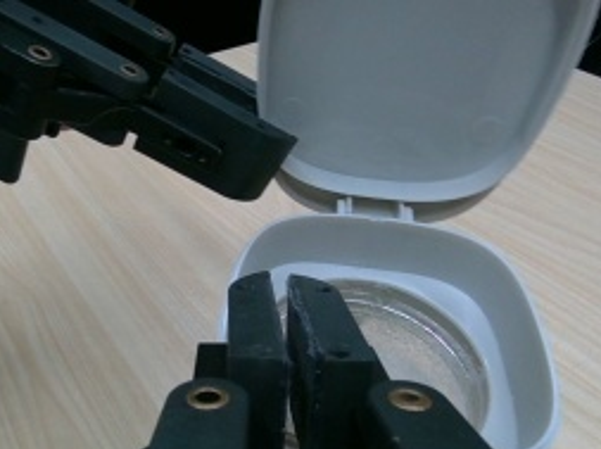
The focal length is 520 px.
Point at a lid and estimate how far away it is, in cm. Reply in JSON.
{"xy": [412, 86], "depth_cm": 14.3}
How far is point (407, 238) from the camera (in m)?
0.14
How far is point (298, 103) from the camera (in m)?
0.15
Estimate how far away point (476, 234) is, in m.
0.30
